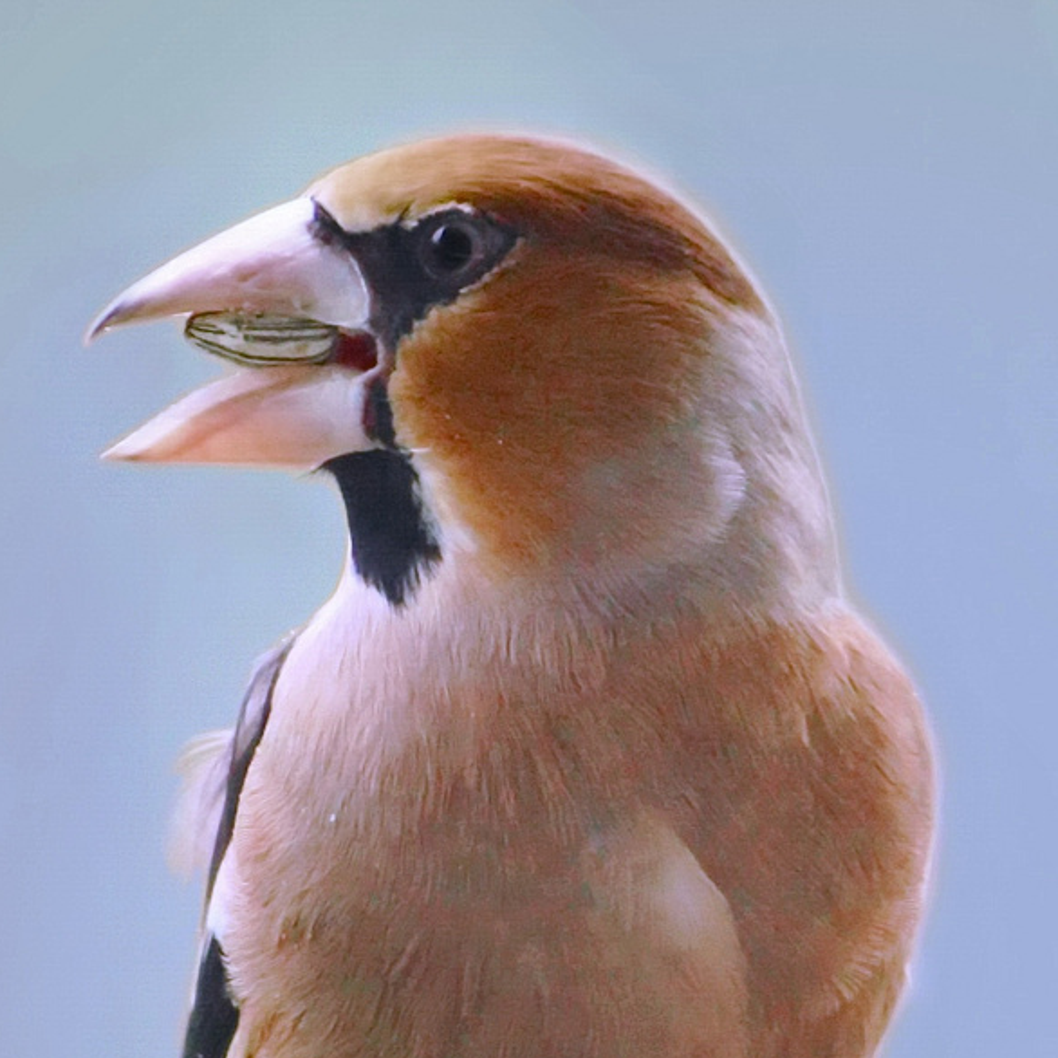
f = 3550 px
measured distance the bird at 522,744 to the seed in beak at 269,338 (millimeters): 48
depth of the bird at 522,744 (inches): 13.7
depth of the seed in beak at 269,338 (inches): 13.9
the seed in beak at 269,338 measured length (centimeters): 1.8
